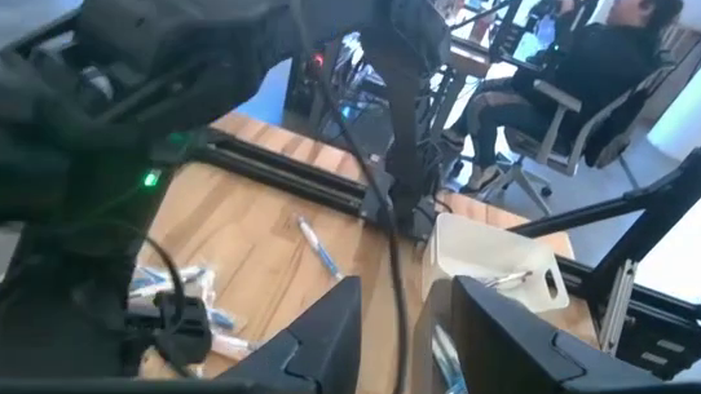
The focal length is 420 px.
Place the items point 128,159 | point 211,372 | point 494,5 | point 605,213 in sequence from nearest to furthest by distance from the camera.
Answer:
point 128,159 → point 211,372 → point 605,213 → point 494,5

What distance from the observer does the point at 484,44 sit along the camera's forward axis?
196.5cm

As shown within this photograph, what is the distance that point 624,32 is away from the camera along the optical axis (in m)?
1.825

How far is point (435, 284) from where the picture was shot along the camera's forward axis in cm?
52.7

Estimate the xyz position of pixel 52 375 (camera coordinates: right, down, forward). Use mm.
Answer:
(-131, 79, 187)

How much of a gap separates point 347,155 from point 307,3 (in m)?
0.598

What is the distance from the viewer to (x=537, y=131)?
216.6 centimetres

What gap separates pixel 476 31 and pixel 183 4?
208.3 centimetres

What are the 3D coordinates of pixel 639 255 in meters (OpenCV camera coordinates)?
(0.448, 0.090, 0.615)

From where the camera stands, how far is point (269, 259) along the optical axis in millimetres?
591

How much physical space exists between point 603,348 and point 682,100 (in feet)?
14.485

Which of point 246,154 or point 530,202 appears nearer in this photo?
point 246,154

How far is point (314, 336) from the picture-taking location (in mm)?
70

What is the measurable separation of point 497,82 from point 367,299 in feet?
6.610

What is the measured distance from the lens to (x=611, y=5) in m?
1.869

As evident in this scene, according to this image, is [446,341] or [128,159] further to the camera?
[446,341]

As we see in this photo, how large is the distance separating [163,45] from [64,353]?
0.484 ft

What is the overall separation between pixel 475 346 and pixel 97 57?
0.209 metres

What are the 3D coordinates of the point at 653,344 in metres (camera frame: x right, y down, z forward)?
(0.537, 0.261, 0.694)

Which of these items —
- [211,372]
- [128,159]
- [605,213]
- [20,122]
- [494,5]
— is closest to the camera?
[20,122]

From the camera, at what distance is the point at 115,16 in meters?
0.198

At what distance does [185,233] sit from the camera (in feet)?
1.938
